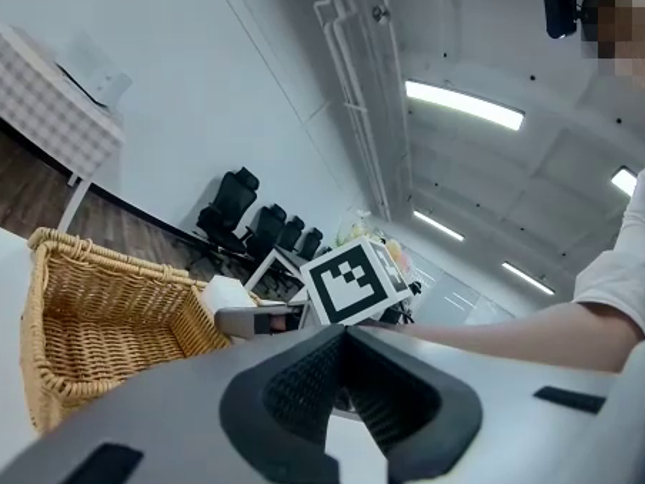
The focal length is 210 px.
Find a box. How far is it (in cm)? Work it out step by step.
Location: (351, 283)
Opposite edges: (337, 249), (371, 316)
Size in the image = sqrt((371 - 337)^2 + (316 - 249)^2) = 75 px
Actual size: about 6.0 cm
Depth = focal length * actual size / size in the image = 210 * 6.0 / 75 = 16.8 cm
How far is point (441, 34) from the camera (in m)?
1.84
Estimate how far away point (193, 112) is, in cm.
164.9
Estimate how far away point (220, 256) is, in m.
2.52
